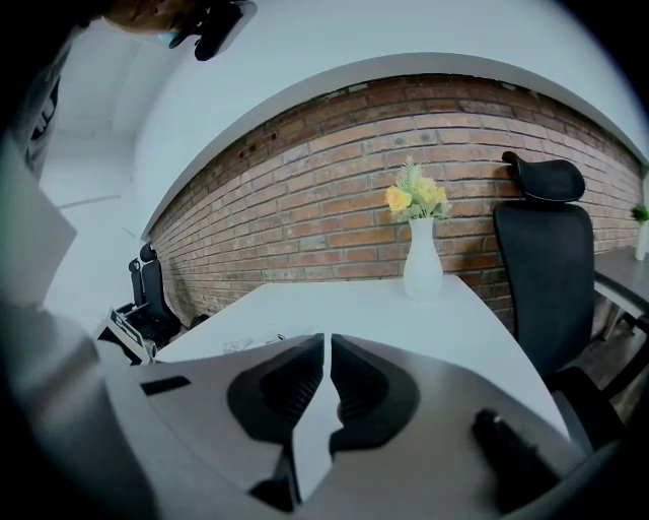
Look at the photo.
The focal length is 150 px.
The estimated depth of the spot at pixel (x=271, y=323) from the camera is 39.8 cm.
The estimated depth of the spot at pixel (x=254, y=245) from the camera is 69.8 cm.
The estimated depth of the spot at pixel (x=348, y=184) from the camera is 48.3 cm.
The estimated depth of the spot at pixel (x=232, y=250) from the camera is 76.7 cm.
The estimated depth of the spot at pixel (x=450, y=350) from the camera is 19.5 cm.
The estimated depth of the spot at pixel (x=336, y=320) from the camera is 36.6 cm.
